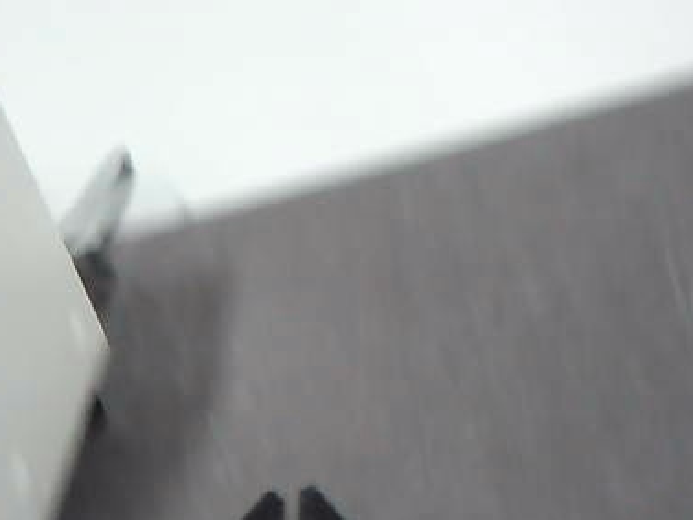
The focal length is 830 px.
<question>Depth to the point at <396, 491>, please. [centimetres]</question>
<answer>36.1 cm</answer>
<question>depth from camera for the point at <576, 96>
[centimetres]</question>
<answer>72.5 cm</answer>
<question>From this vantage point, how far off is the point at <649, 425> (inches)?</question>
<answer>14.3 in</answer>
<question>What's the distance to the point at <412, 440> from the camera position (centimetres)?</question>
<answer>39.1 cm</answer>
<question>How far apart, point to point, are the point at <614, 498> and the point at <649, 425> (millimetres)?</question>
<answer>48 mm</answer>
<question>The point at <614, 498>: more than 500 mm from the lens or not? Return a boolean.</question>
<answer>false</answer>
